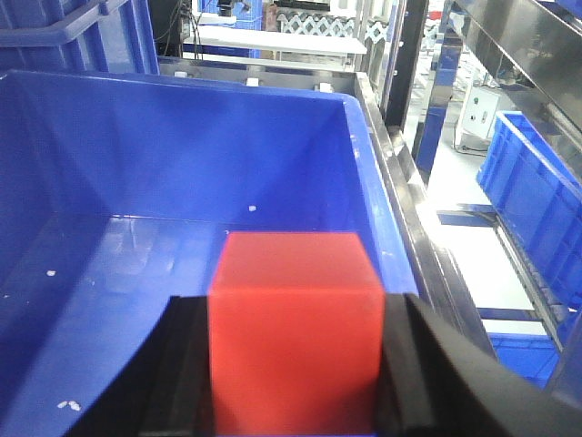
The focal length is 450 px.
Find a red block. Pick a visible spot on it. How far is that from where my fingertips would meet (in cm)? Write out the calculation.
Where the fingertips would meet: pixel (290, 316), depth ≈ 12.0 cm
Red block: pixel (293, 332), depth ≈ 8.5 cm
Ahead = object depth − fingertip depth = 8.5 − 12.0 = -3.5 cm
Right of the fingertips ≈ 0.1 cm
Down from the fingertips ≈ -0.6 cm
Total distance = √(ahead² + right² + down²) = √((-3.5)² + 0.1² + (-0.6)²) = 3.6 cm
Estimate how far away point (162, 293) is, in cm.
44.6
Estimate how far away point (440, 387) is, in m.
0.08
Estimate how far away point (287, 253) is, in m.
0.10
